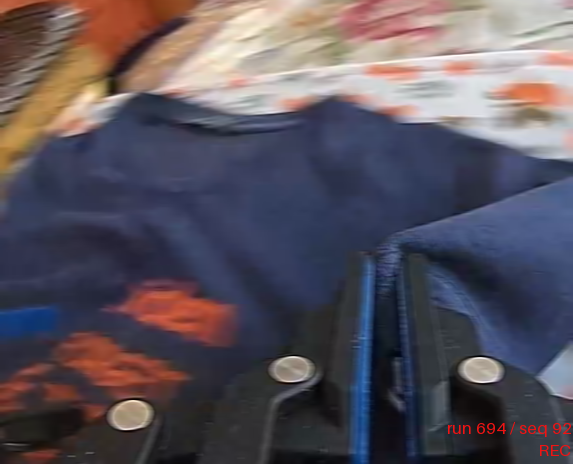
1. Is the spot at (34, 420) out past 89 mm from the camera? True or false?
true
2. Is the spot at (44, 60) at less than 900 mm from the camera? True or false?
true
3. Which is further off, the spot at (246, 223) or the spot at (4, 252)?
spot at (4, 252)
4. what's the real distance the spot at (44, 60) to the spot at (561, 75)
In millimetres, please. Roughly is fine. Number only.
495
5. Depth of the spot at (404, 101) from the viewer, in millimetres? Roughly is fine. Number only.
356
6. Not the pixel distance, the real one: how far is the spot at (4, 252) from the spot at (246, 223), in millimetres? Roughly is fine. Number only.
216
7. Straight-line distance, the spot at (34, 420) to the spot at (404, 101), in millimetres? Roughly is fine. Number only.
307
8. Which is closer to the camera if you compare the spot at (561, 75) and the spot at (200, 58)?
spot at (561, 75)
